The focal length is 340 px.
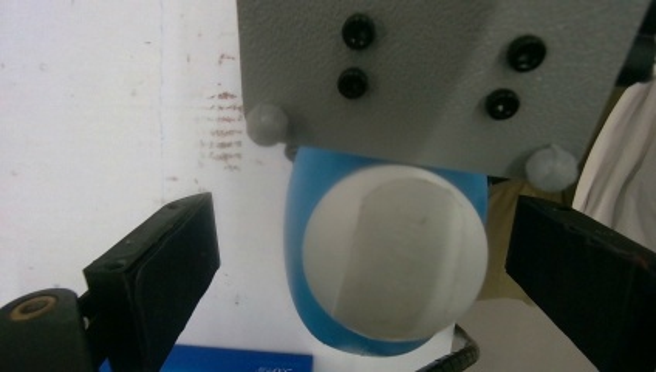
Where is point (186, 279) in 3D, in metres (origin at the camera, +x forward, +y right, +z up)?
(0.081, -0.035, -0.023)

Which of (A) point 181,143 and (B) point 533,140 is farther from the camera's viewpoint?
(A) point 181,143

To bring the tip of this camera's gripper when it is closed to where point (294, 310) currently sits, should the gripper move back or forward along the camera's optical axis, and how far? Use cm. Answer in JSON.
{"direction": "forward", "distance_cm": 22.7}

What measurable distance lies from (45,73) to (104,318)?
35.7cm

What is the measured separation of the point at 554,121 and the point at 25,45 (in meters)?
0.419

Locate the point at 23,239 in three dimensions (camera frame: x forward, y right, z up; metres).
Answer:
(0.338, -0.309, -0.053)

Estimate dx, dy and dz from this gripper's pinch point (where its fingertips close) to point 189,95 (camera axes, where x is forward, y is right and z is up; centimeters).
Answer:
(19.5, -13.8, 9.2)

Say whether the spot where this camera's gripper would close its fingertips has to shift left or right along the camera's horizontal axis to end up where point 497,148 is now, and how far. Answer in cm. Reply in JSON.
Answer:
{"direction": "right", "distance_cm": 2.3}

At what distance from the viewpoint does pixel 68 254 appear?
0.339 metres

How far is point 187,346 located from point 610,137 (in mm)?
499

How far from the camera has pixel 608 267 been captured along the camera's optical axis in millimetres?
65

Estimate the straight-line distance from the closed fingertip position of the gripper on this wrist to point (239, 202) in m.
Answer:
0.231

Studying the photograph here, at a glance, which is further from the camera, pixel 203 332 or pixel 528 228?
pixel 203 332

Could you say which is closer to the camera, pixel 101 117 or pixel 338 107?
pixel 338 107

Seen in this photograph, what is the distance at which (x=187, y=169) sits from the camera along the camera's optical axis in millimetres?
320

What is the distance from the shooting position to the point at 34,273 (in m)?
0.344

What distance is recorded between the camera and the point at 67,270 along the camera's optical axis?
1.122ft

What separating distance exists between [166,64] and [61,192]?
6.57 inches

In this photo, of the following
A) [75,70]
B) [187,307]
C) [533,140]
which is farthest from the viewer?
[75,70]

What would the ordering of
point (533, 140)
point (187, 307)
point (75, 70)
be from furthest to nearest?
point (75, 70) → point (187, 307) → point (533, 140)

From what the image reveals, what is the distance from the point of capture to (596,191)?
364 millimetres

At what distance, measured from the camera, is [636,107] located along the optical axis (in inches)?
13.64

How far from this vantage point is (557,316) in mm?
78

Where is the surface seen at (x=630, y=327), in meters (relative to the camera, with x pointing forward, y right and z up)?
(0.061, 0.055, -0.026)

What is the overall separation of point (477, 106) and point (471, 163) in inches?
0.52

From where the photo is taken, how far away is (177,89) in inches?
12.13

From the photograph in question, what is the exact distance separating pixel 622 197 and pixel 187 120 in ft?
1.475
